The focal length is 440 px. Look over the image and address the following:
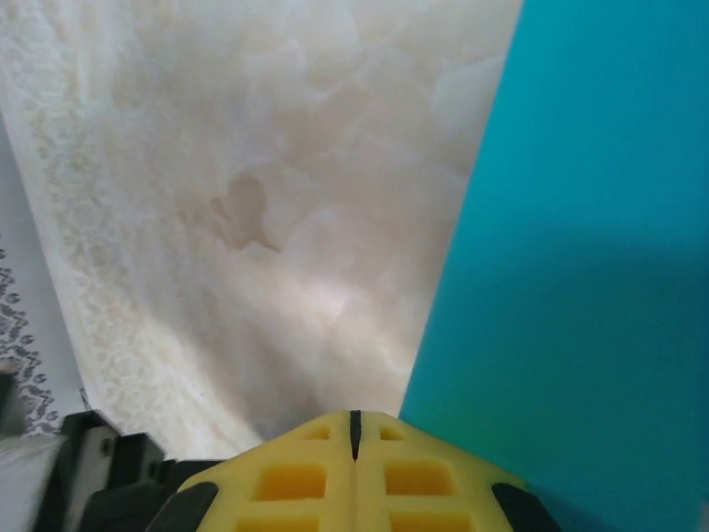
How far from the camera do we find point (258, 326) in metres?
0.169

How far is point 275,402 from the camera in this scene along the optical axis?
0.176 meters

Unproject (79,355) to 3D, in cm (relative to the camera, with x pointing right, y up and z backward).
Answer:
(-34.9, -10.7, -54.6)

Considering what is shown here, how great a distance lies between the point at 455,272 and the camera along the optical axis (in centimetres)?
6.2

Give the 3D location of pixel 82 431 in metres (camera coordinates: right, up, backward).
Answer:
(-0.089, -0.052, -0.141)

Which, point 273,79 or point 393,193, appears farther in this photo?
point 273,79

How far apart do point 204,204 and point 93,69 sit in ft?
0.413

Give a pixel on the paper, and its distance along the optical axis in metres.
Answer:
(587, 278), 0.049 metres

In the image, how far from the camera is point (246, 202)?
0.150 metres

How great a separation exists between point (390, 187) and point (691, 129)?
6.6 centimetres

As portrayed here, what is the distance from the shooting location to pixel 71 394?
2.033 ft

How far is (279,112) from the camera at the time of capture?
0.124 meters

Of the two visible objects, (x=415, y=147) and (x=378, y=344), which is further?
(x=378, y=344)

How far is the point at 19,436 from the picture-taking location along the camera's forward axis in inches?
3.08

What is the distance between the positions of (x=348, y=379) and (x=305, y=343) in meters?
0.022

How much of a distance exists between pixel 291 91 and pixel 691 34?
0.317 feet

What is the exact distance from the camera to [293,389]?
16.2 cm

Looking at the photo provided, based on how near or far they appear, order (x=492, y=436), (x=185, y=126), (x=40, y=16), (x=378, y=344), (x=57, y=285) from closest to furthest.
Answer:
(x=492, y=436) < (x=378, y=344) < (x=185, y=126) < (x=40, y=16) < (x=57, y=285)
